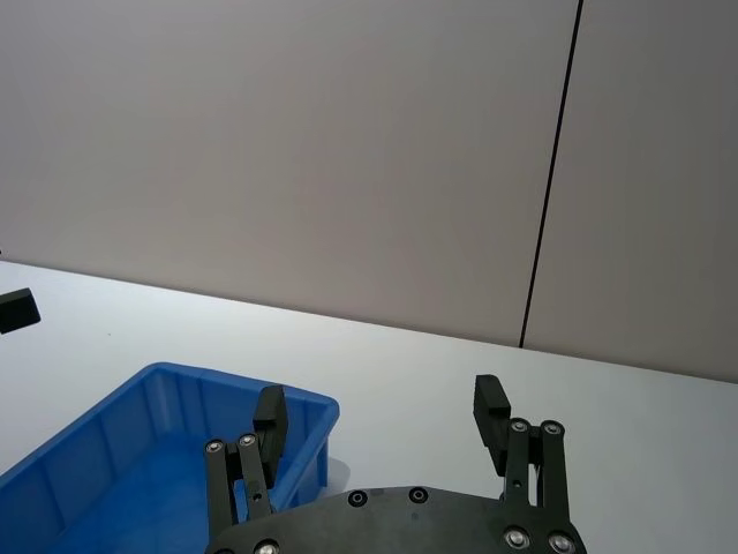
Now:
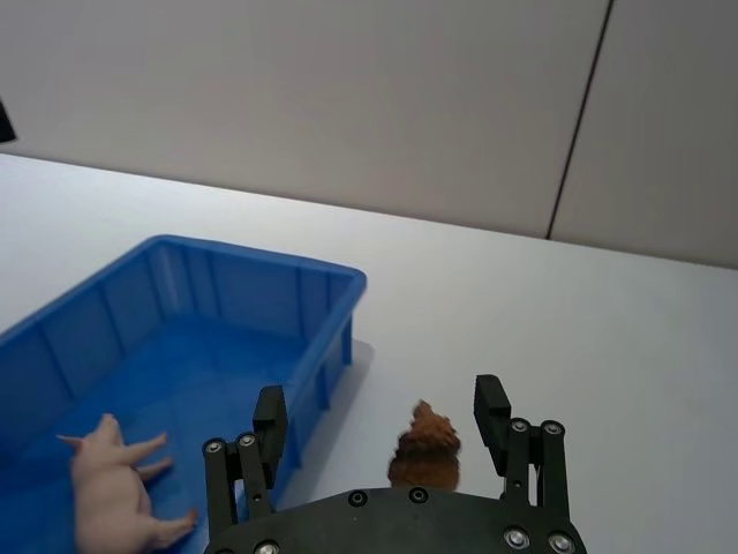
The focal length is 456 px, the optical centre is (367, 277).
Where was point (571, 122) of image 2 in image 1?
[531, 244]
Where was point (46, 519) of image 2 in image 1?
out of view
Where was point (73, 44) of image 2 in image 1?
[93, 176]
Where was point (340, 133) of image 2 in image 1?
[327, 251]
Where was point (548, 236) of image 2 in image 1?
[521, 343]
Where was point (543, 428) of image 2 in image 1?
on the gripper
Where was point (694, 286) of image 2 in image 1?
[657, 394]
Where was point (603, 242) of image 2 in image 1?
[572, 349]
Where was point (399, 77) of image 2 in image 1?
[377, 206]
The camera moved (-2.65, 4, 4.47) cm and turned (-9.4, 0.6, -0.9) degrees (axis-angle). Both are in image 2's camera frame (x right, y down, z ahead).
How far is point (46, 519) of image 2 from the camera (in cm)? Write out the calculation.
Same point in image 1: out of view, so can't triangulate
Depth ≈ 23.9 cm
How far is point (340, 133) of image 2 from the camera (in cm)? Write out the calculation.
Same point in image 1: (327, 251)
Lens distortion: small
Without the rotation = (327, 251) rotated by (9.4, -0.6, 0.9) degrees = (322, 174)
Parallax in y = 174 - 133 = 41 px
Pixels from centre = 174 - 277 = -103 px
Depth = (focal length * move down - pixels from centre * move ahead) / parallax = (456 * 4 - (-103) * 4.47) / 41 = (1824 - (-460.41)) / 41 = 2284.41 / 41 = 55.7 cm
